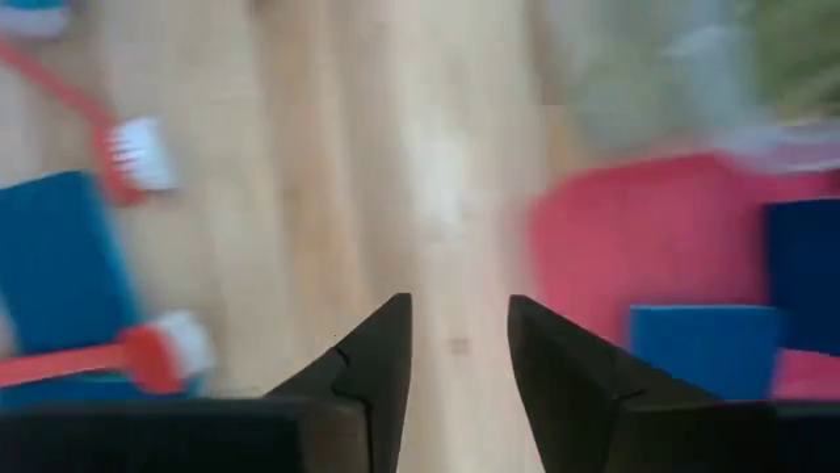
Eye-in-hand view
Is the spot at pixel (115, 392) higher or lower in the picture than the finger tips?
Lower

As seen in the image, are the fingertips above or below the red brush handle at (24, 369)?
Above

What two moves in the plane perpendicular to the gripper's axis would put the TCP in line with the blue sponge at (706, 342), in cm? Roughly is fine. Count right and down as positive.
(18, 11)

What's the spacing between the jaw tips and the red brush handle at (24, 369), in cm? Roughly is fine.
27

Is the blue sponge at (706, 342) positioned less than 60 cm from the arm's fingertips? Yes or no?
Yes

